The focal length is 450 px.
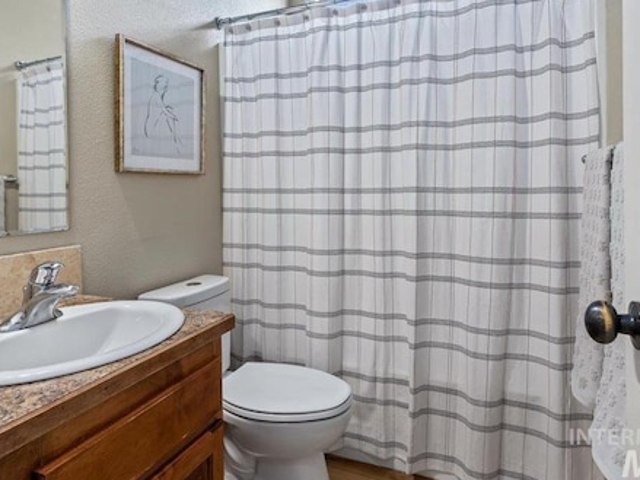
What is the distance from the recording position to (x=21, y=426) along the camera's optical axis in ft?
1.95

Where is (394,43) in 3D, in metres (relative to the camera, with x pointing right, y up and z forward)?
(0.29, 0.79, 1.76)

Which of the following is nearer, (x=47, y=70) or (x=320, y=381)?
(x=47, y=70)

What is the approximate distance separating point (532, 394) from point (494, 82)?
3.76 ft

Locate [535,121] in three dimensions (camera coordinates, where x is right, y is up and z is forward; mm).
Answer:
(764, 423, 1610)

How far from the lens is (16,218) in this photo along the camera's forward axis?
3.90 ft

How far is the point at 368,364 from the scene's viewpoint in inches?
75.6

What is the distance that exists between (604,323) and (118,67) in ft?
5.02

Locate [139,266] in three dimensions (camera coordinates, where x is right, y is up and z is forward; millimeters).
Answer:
(-669, -94, 1632)

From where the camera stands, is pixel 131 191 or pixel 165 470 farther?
pixel 131 191

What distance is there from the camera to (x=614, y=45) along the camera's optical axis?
1364mm

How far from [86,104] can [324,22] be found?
3.36 ft

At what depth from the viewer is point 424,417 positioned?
189cm

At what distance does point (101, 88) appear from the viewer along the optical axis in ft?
4.73

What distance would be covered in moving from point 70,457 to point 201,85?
1.59 metres

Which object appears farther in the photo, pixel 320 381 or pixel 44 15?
pixel 320 381

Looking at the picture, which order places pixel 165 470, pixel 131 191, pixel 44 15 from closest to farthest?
pixel 165 470 < pixel 44 15 < pixel 131 191

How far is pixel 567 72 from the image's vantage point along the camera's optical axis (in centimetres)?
157

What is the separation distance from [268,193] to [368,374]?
0.89 metres

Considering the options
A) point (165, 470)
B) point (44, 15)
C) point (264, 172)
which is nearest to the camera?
point (165, 470)

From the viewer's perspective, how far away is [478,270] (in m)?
1.72

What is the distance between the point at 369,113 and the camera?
1.82 meters

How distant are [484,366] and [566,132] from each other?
89cm
